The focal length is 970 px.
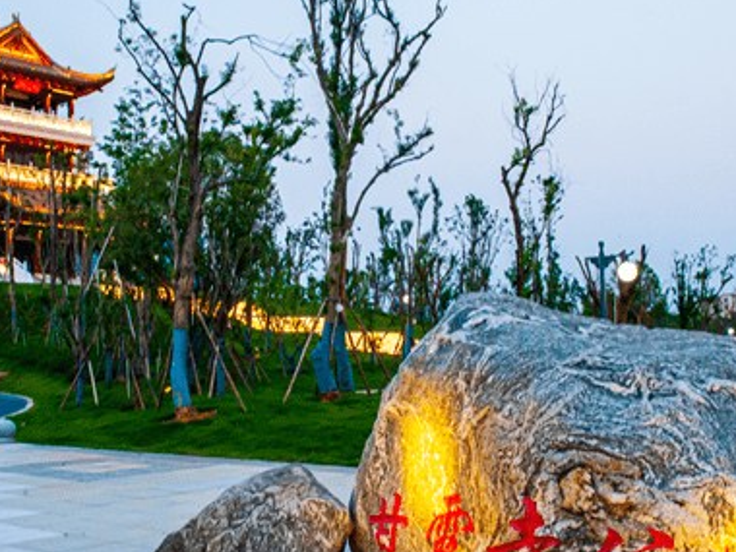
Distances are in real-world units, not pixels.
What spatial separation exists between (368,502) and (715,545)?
184 cm

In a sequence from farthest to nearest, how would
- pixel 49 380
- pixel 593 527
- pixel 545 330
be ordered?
pixel 49 380 → pixel 545 330 → pixel 593 527

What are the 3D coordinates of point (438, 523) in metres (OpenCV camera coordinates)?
(0.33, 1.16, 4.53)

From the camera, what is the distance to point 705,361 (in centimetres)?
443

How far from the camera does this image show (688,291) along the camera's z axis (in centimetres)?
2261

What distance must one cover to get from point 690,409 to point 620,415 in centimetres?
28

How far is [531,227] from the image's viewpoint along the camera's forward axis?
28.9 metres

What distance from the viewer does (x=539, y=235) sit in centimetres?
2592

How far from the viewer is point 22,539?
7330mm

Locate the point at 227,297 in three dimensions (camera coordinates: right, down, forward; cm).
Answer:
(-288, 44, 1975)

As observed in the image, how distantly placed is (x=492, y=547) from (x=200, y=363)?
17746 millimetres

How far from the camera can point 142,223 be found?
65.4ft

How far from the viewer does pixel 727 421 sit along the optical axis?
4101 mm

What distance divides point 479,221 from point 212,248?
12748mm

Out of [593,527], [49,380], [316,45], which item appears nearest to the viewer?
[593,527]

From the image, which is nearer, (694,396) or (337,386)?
(694,396)

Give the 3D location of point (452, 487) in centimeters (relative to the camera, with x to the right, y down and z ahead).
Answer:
(39, 98, 449)

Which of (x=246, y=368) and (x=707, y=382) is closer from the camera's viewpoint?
(x=707, y=382)

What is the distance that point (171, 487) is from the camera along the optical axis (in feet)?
33.5

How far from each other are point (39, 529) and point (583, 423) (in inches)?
210

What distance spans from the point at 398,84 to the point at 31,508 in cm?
1075

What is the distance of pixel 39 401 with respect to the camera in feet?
79.2

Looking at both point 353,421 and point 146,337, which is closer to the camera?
point 353,421
